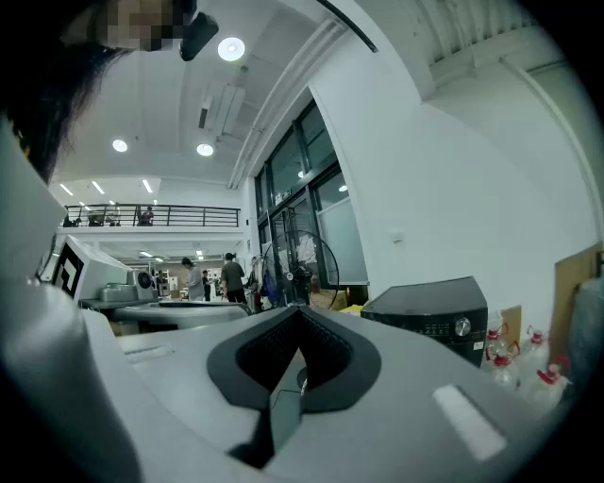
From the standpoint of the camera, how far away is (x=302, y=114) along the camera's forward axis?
273.6 cm

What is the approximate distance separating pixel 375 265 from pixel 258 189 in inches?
175.03

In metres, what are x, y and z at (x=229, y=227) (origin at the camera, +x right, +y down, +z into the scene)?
(-2.525, -0.362, 4.859)

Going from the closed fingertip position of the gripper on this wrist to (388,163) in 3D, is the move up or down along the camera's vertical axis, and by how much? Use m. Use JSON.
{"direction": "up", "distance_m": 0.772}

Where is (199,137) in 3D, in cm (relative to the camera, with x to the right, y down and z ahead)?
(-310.9, -313.1, 334.8)

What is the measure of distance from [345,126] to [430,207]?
139.8 cm

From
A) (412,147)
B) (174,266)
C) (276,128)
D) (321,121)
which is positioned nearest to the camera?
(412,147)

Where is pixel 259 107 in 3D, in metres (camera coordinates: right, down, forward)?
(-1.093, -3.527, 2.970)

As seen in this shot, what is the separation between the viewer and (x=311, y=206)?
2.460 m

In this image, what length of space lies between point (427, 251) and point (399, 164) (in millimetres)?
810

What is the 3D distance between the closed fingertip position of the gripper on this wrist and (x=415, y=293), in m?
0.918

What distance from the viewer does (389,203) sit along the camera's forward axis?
1198mm

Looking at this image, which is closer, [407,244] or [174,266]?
[407,244]

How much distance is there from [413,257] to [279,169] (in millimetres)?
3650

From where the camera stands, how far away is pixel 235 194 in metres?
5.349

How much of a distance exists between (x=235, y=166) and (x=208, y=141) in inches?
48.09

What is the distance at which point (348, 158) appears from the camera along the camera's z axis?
5.016 feet

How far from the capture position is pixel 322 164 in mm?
2184

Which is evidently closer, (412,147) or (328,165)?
(412,147)

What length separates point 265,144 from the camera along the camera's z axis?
347.5cm

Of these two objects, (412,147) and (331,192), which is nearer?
(412,147)

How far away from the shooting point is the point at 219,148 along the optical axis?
3.917 m

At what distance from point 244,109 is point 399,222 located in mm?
4491

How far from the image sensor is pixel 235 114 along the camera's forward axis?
2846mm

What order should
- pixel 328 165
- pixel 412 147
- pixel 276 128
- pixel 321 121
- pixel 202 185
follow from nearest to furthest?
1. pixel 412 147
2. pixel 328 165
3. pixel 321 121
4. pixel 276 128
5. pixel 202 185

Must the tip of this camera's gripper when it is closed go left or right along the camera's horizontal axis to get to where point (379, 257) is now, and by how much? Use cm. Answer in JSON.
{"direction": "right", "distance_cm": 79.4}

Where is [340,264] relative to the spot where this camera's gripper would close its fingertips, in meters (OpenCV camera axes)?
(0.620, 0.353, 1.989)
